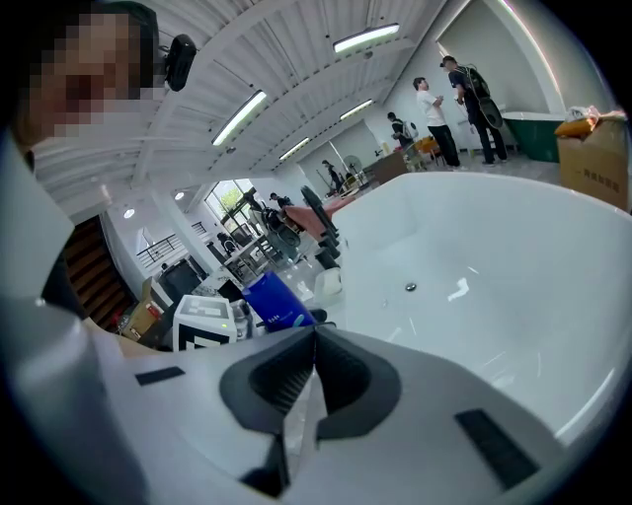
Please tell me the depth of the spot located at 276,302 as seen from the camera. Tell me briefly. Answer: Roughly 0.6 ft from the viewpoint.
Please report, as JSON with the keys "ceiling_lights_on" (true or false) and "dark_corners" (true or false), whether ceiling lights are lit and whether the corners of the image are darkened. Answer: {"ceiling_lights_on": true, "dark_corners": true}
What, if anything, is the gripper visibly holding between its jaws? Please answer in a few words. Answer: No object is apparent.
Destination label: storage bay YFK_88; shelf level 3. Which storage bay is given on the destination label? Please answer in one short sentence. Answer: The storage bay given is YFK_88.
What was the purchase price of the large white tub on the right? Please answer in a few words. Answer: Cannot be determined from the photo.
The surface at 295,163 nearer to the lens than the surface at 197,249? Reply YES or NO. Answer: NO
